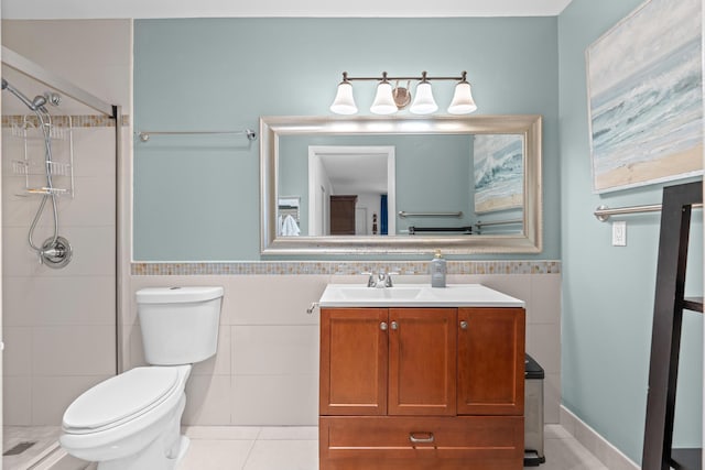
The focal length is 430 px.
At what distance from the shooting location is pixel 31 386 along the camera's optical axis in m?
2.20

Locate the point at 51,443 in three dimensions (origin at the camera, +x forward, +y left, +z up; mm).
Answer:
(1991, 1409, -974)

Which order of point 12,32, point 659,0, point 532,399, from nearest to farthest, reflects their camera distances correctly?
point 659,0 < point 532,399 < point 12,32

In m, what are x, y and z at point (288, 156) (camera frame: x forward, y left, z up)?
(2.40, 0.36, 0.44)

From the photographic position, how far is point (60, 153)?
2.19m

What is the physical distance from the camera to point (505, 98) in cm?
239

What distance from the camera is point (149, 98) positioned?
94.3 inches

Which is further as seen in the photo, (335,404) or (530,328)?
(530,328)

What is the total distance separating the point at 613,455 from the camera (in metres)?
1.94

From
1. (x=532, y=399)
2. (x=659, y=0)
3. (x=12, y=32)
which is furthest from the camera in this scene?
(x=12, y=32)

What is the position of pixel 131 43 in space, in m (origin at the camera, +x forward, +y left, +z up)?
(2.38, 1.24, 1.07)

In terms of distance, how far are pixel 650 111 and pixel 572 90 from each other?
688mm

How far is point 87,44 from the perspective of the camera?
7.84 ft

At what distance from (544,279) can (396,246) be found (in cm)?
86

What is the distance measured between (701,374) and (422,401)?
1008 mm

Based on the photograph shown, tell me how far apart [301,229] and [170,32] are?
1327mm

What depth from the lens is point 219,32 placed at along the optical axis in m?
2.39

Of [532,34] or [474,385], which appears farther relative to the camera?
[532,34]

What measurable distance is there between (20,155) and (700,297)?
2835 mm

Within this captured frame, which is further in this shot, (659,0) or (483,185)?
(483,185)

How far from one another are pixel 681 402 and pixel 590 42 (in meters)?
1.62

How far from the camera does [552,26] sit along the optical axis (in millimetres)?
2391

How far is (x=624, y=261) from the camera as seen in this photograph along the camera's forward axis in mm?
1858
